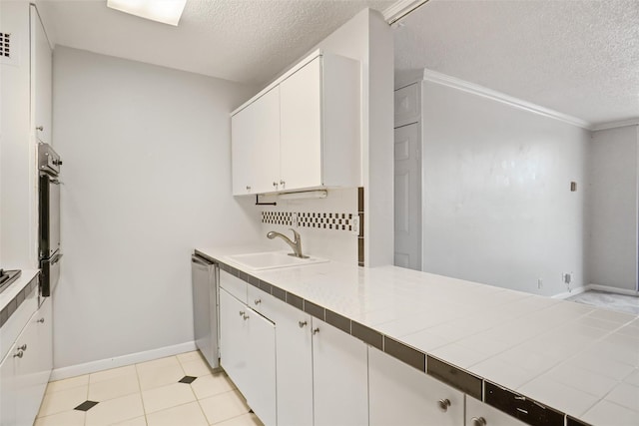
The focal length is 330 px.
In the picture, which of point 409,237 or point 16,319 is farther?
point 409,237

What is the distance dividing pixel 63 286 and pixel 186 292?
0.89 m

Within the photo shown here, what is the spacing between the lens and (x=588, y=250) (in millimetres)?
3607

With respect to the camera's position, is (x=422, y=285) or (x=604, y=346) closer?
(x=604, y=346)

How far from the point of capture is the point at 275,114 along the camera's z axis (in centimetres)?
235

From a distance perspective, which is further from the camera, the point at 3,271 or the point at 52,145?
the point at 52,145

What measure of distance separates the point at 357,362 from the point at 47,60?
2.79 metres

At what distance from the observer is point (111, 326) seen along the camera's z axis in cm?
267

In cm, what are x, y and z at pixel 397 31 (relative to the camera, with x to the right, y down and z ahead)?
(53, -124, 227)

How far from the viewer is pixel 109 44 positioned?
8.13 feet

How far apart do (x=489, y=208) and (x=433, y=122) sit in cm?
115

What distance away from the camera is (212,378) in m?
2.46

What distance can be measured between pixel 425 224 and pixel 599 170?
6.59ft

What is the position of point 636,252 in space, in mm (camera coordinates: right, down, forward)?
(2809, 354, 2951)

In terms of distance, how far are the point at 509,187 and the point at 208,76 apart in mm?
3325

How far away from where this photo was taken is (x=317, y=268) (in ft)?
6.66

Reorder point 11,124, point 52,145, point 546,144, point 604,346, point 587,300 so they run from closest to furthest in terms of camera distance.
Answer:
1. point 604,346
2. point 11,124
3. point 52,145
4. point 587,300
5. point 546,144

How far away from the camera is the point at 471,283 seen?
5.13 ft

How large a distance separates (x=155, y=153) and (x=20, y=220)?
1.16 meters

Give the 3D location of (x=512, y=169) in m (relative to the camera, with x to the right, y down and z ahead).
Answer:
(2.14, -0.49, 3.69)

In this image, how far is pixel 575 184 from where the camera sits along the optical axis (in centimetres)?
386

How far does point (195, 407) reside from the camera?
210 cm

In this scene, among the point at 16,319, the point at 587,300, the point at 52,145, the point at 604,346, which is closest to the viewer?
the point at 604,346
